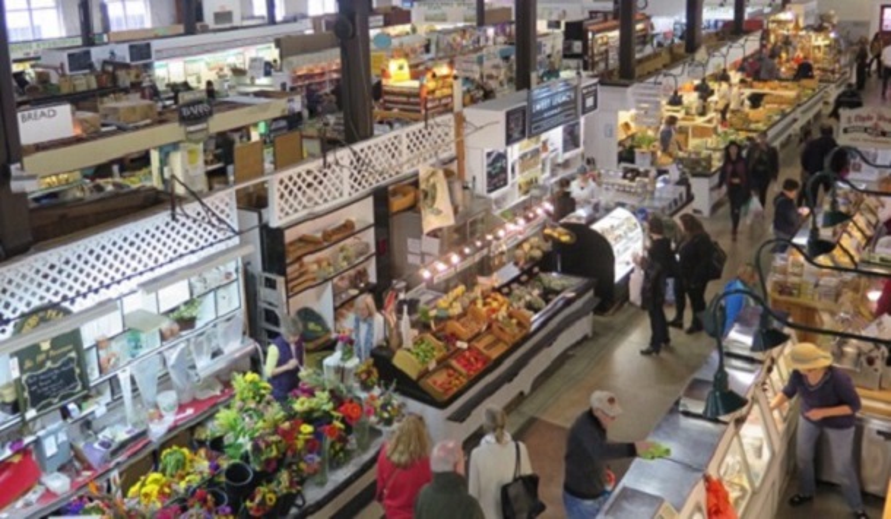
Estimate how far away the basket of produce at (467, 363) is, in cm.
850.0
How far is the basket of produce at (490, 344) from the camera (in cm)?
882.8
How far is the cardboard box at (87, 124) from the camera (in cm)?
1048.4
